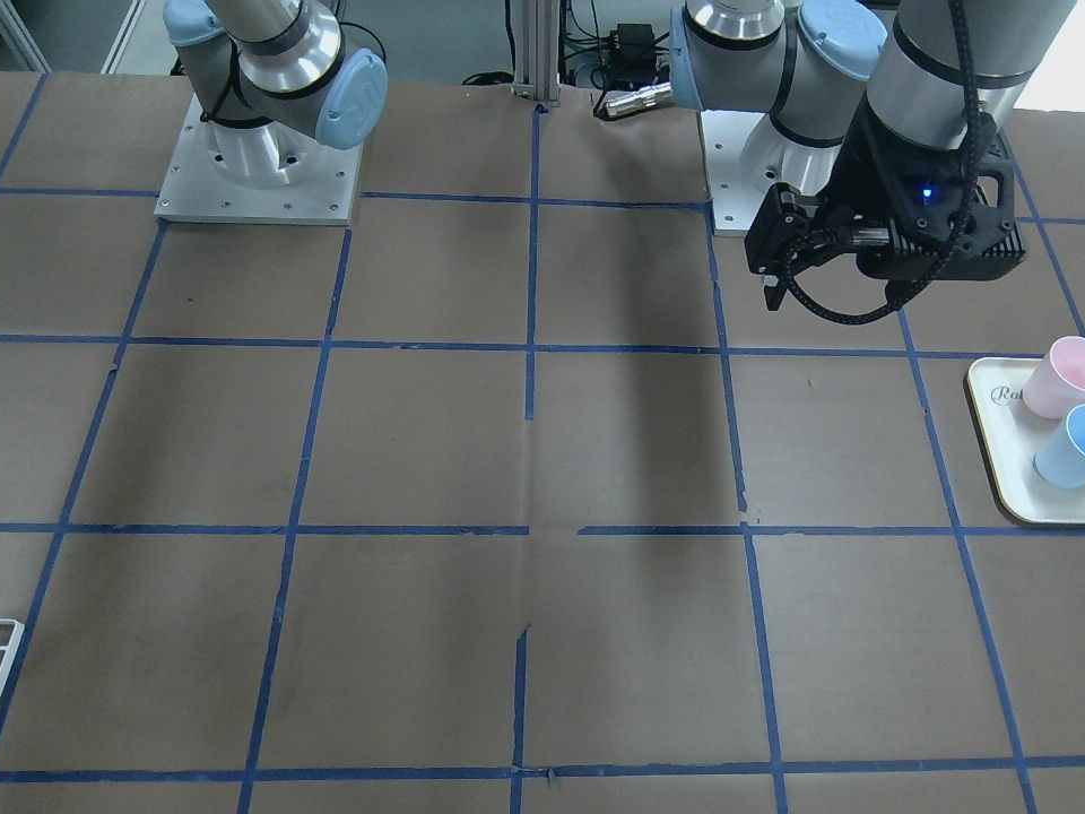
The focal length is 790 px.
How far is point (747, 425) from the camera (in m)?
0.933
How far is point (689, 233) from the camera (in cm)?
107.9
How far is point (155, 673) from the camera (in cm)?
76.3
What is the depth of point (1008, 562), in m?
0.862
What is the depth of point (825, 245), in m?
0.507
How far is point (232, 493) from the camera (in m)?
0.859
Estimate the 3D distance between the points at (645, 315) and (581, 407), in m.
0.158
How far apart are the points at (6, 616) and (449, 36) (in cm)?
201.2
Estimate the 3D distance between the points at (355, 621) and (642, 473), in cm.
34.4
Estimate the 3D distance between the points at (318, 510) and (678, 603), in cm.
40.0
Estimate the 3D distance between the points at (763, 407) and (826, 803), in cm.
42.6
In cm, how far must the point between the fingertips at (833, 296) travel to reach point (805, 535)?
36.5
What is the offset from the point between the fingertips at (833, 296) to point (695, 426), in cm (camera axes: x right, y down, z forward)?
-5.5, 10.2, 34.9
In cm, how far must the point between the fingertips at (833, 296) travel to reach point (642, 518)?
36.9
